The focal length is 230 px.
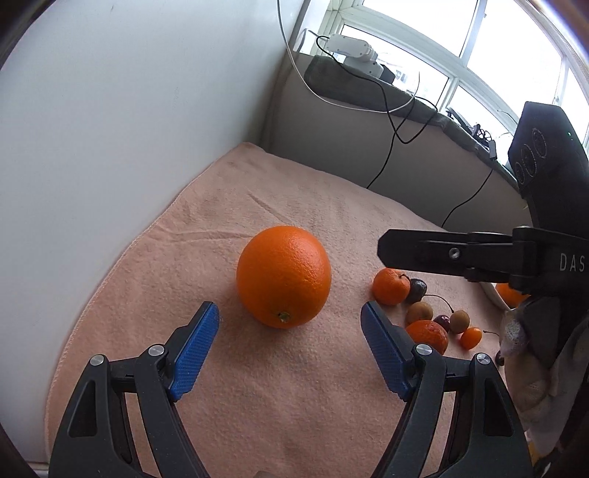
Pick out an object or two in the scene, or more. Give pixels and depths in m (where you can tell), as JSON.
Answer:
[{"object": "mandarin", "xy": [391, 286], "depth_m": 0.187}, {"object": "pink towel", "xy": [258, 386], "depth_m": 0.118}, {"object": "kumquat", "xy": [471, 337], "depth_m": 0.170}, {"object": "white bowl", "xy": [495, 296]}, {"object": "big orange", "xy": [284, 277], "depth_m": 0.127}, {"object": "dark cherry", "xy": [443, 322]}]

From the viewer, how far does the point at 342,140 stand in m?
0.441

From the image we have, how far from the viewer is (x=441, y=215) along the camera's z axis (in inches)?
19.38

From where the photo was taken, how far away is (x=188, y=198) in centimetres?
21.4

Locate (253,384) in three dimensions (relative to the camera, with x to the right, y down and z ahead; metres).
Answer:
(-0.023, 0.087, 0.119)

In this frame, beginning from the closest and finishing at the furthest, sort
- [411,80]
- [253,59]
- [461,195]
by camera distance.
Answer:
1. [253,59]
2. [461,195]
3. [411,80]

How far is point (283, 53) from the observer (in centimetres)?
33.4

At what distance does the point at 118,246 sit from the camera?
138 mm

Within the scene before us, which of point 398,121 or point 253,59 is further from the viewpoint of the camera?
point 398,121

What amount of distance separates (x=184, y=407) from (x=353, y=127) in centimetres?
50.9

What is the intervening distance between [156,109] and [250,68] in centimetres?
19.2

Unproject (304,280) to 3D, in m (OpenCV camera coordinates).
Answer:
(0.008, 0.021, 0.129)

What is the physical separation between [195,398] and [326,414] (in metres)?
0.082

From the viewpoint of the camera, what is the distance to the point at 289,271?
5.04 inches

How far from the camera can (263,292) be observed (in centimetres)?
12.6

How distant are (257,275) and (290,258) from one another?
0.071 feet

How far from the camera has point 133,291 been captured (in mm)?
131

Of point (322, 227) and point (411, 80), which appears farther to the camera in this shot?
point (411, 80)
